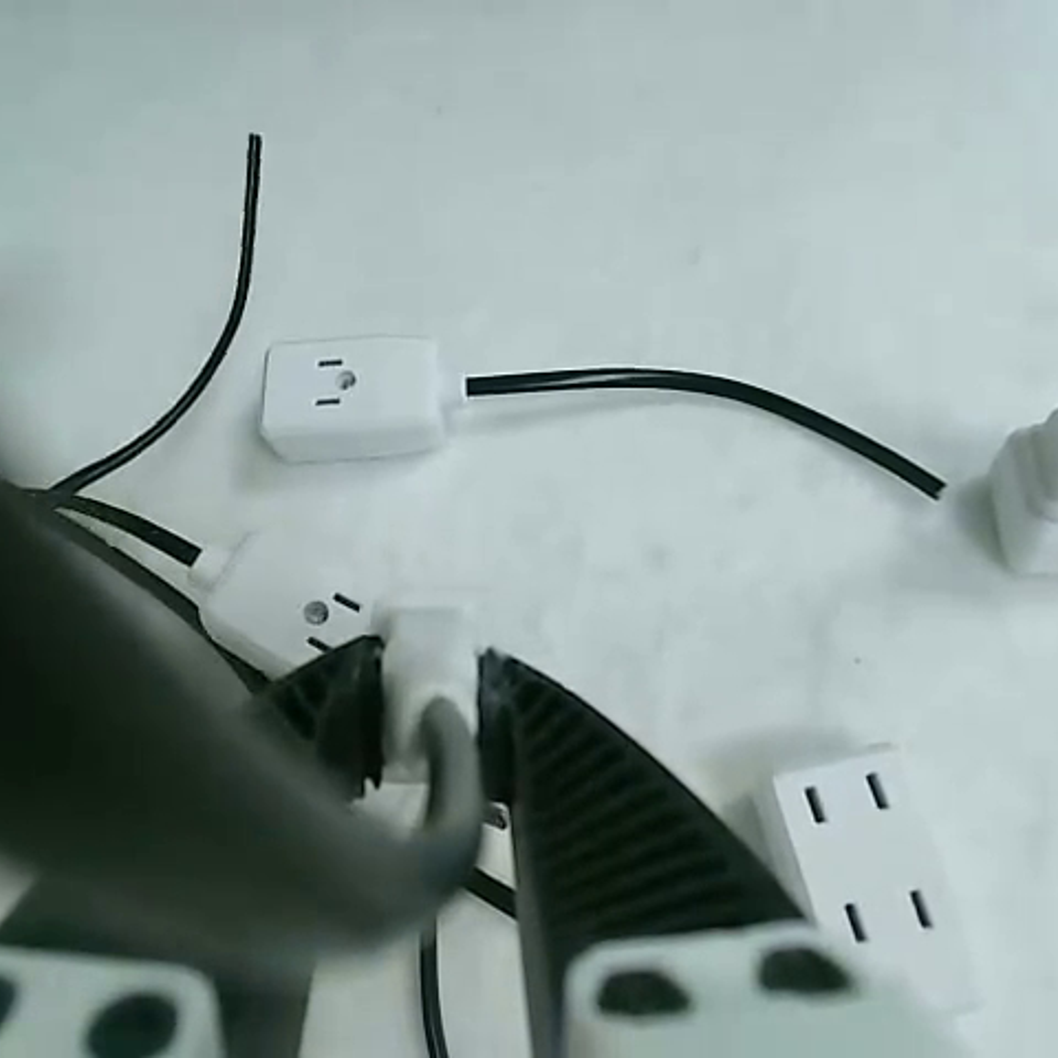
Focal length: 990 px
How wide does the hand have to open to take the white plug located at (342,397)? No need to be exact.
33mm
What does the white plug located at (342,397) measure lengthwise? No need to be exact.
55mm
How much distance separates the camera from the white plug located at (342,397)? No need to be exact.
273mm
